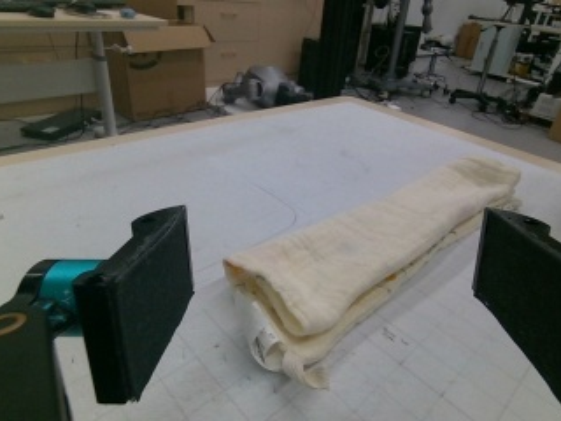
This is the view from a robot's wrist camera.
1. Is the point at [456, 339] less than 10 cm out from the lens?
Nope
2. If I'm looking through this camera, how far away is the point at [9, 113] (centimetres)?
About 225.9 cm
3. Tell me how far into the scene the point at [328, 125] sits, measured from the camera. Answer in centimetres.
About 52.8 cm
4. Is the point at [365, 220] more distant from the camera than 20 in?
Nope
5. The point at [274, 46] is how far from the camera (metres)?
About 3.237 m
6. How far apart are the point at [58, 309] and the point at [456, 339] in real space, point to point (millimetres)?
About 210 mm
